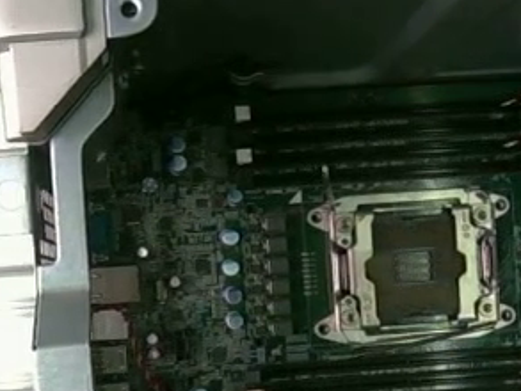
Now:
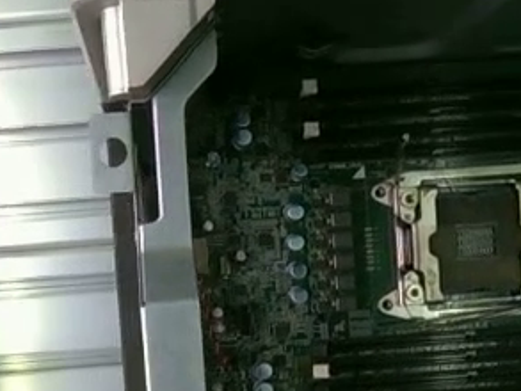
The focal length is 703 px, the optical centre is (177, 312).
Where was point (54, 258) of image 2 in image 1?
[0, 281]
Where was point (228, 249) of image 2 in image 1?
[163, 275]
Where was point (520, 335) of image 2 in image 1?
[456, 359]
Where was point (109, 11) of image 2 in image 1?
[2, 56]
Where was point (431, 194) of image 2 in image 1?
[367, 219]
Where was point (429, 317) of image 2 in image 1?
[366, 342]
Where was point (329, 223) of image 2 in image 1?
[265, 248]
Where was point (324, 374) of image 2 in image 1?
out of view
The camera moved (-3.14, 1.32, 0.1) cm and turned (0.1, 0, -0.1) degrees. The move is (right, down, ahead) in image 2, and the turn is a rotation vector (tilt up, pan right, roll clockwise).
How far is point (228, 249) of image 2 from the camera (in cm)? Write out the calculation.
In image 1: (163, 275)
Lens distortion: small
Without the rotation = (163, 275) rotated by (-0.1, 0, 0.1) degrees = (163, 276)
Shift in x = 163 - 228 = -65 px
Pixels from centre = 163 - 177 = -14 px
Depth = (focal length * move right - pixels from centre * move ahead) / shift = (703 * (-3.14) - (-14) * 0.1) / (-65) = (-2207.42 - (-1.4)) / (-65) = -2206.02 / (-65) = 33.9 cm
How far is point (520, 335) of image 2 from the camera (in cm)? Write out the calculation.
In image 1: (456, 359)
Lens distortion: small
Without the rotation = (456, 359) rotated by (-0.1, 0, 0.1) degrees = (456, 361)
Shift in x = 456 - 520 = -64 px
Pixels from centre = 456 - 177 = 279 px
Depth = (focal length * move right - pixels from centre * move ahead) / shift = (703 * (-3.14) - 279 * 0.1) / (-64) = (-2207.42 - 27.9) / (-64) = -2235.32 / (-64) = 34.9 cm
